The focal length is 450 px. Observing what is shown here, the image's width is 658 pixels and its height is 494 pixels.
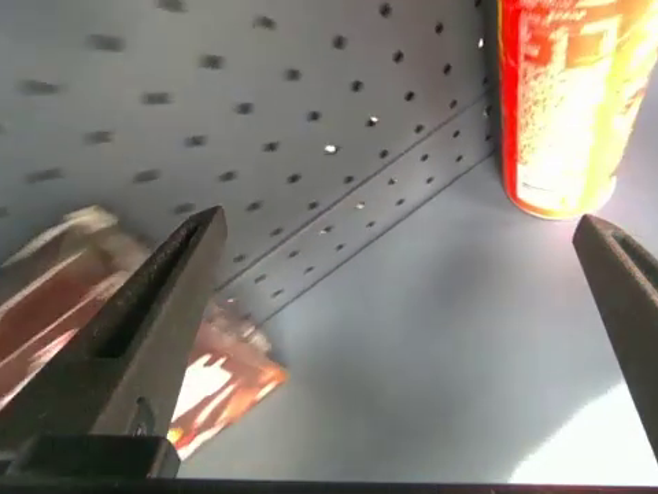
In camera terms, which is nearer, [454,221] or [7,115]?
[7,115]

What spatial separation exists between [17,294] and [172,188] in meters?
0.074

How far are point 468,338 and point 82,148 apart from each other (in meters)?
0.215

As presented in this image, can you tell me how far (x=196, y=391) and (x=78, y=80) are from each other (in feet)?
0.520

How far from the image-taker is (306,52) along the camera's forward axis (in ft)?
0.650

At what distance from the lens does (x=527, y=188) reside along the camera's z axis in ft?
0.875

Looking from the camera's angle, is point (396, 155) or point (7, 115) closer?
point (7, 115)

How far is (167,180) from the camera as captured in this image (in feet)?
0.690

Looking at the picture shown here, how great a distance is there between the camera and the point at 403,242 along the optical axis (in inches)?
12.16

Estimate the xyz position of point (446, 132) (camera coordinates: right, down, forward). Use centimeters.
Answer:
(7.4, -7.2, 27.7)

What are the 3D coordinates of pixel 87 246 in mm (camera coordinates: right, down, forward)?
(-89, 0, 175)

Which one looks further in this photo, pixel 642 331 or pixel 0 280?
pixel 0 280

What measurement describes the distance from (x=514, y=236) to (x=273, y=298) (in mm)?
163

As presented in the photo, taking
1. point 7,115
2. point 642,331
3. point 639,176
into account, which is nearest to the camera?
point 642,331

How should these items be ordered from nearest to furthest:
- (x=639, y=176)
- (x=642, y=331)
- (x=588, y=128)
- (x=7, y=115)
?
(x=642, y=331) → (x=7, y=115) → (x=588, y=128) → (x=639, y=176)

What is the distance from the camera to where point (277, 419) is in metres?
0.282

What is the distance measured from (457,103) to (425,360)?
0.154 m

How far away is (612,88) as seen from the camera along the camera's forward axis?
188 mm

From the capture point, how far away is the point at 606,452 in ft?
0.695

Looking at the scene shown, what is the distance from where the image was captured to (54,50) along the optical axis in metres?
0.155

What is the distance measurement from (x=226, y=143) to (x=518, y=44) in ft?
0.448

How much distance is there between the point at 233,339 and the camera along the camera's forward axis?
0.241 metres

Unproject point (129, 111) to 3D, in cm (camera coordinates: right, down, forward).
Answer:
(-7.6, -5.2, 18.1)
